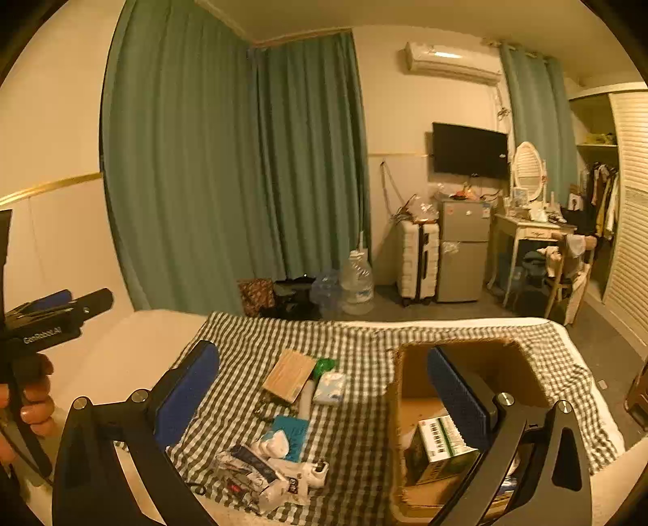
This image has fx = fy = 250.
So how far away from us is the teal packet at pixel (290,433) in this picture, in cm?
Answer:
36.5 centimeters
Compute the depth of the green-and-white carton at pixel (439,440) in camera coordinates. (Unit: cm)
Answer:
24.6 centimeters
how far between the tan flat box at pixel (288,375) and the open cardboard box at pixel (408,389)
(Unit: cm)
Answer:
23.2 centimeters
Measured from the camera, is the white tissue pack at pixel (331,387) farther than point (191,299)? True or false?
Answer:
False
I need to know which of point (476,84) and the open cardboard box at pixel (408,389) is farther from the camera.
Answer:
Point (476,84)
Who's farther from the camera here, the tan flat box at pixel (288,375) or point (229,250)?
Answer:
Point (229,250)
